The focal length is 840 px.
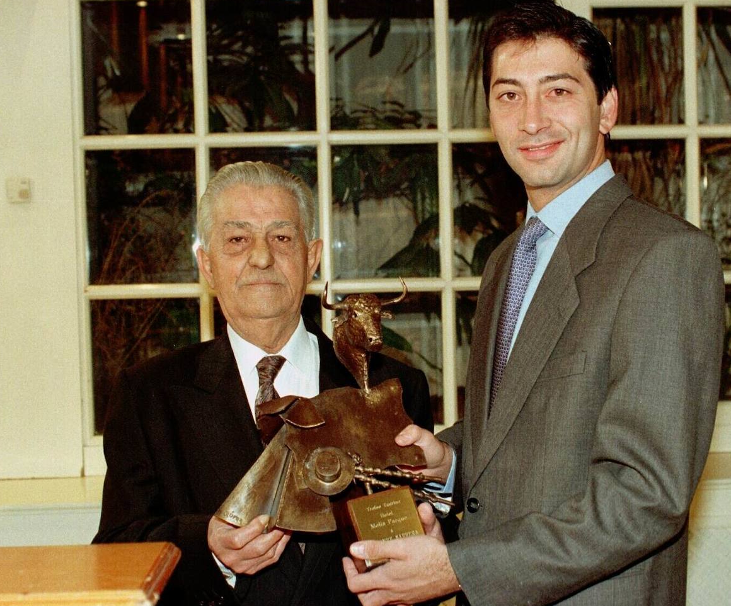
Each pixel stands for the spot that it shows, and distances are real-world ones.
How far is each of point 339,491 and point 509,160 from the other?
633 mm

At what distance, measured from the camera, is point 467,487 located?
145cm

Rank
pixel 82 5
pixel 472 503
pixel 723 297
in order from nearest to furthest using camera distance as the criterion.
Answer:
pixel 723 297 → pixel 472 503 → pixel 82 5

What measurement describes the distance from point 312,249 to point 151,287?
107 centimetres

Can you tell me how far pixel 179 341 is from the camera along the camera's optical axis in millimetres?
2607

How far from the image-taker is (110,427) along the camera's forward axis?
1.52 metres

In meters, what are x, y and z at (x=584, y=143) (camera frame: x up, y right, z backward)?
(0.27, 0.37, -1.41)

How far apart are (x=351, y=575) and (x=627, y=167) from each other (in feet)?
6.04

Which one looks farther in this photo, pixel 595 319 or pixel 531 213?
pixel 531 213

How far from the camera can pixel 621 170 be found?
2663mm

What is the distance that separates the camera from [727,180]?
266cm

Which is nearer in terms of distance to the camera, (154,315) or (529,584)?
(529,584)

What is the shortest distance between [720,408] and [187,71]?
1977 millimetres

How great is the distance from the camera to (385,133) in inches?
102

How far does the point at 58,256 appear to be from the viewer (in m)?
2.50

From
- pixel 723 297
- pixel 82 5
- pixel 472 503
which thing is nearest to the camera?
pixel 723 297

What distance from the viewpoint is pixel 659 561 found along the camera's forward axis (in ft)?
4.20

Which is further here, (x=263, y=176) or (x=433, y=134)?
(x=433, y=134)

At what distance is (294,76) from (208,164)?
0.38 meters

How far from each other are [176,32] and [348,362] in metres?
1.57

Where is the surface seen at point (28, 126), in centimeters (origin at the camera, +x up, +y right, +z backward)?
(52, -99, -250)

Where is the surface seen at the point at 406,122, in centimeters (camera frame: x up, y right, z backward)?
(56, 13, -263)

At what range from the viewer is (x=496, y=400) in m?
1.36
